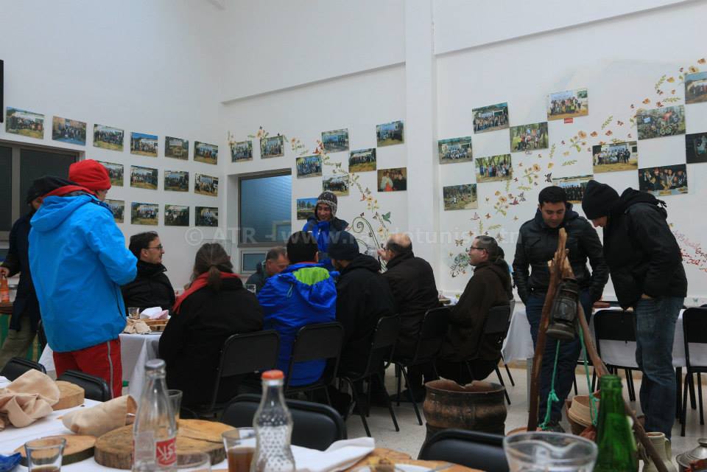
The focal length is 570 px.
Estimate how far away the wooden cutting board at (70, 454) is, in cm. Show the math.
Edge pixels: (16, 449), (94, 449)
Actual span ≈ 16.4 cm
Span in pixels = 94 − 16 = 78 px
Distance from the camera = focal length × actual span ÷ span in pixels = 570 × 16.4 ÷ 78 = 119.8 cm
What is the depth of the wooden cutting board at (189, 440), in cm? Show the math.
Edge pixels: (94, 448), (222, 440)
Actual span ≈ 26.8 cm
Span in pixels = √((222 − 94)² + (448 − 440)²) = 128 px
Distance from the camera = focal length × actual span ÷ span in pixels = 570 × 26.8 ÷ 128 = 119.3 cm
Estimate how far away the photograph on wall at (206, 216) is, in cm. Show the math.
Edge pixels: (194, 216), (218, 216)
Actual span ≈ 34.3 cm
Span in pixels = 218 − 194 = 24 px
Distance from the camera = focal length × actual span ÷ span in pixels = 570 × 34.3 ÷ 24 = 814.6 cm
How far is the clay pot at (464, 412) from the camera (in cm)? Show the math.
Edge pixels: (422, 408), (507, 408)
Actual span ≈ 34.2 cm
Span in pixels = 507 − 422 = 85 px
Distance from the camera = focal length × actual span ÷ span in pixels = 570 × 34.2 ÷ 85 = 229.3 cm
